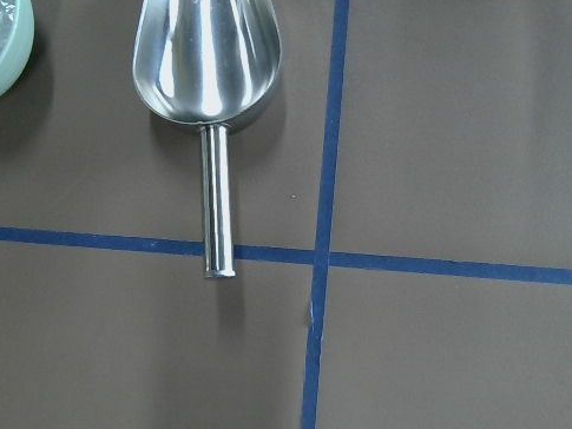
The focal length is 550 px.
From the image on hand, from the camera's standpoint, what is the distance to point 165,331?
14.75 inches

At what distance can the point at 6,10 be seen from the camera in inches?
14.53

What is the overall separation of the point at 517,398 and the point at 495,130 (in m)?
0.177

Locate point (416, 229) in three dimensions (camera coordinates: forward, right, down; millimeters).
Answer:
(366, 88, 10)

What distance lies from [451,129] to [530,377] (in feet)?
0.562

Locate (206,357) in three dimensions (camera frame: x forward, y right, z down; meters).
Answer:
(0.370, -0.054, 0.098)

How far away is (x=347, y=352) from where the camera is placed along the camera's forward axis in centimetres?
36.1

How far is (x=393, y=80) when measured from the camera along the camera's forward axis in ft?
1.244

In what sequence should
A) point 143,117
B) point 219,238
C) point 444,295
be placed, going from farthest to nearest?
point 143,117 > point 444,295 > point 219,238

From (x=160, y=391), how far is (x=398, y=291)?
176 mm

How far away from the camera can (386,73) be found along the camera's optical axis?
0.380 metres

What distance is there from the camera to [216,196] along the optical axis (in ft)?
1.082

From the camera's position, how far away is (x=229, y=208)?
33.2 cm

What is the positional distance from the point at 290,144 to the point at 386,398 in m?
0.184

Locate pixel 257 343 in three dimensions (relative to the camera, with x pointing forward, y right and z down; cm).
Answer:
(36.8, -1.9, 8.8)

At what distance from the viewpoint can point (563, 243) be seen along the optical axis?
356 millimetres

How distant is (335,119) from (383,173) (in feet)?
0.165

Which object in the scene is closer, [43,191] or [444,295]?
[444,295]

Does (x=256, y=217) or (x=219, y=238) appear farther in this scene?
(x=256, y=217)

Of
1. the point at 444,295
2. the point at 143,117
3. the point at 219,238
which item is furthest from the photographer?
the point at 143,117

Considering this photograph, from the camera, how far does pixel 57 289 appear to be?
38.5 cm

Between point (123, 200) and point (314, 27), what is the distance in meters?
0.182

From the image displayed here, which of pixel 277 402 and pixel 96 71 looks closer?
pixel 277 402
